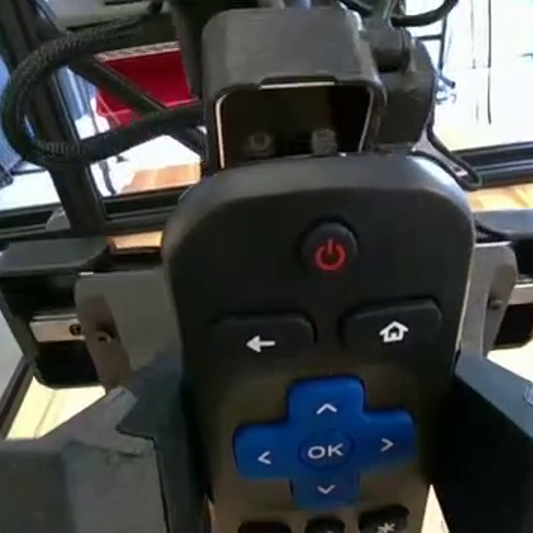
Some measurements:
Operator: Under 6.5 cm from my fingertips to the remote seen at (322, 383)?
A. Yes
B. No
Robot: A
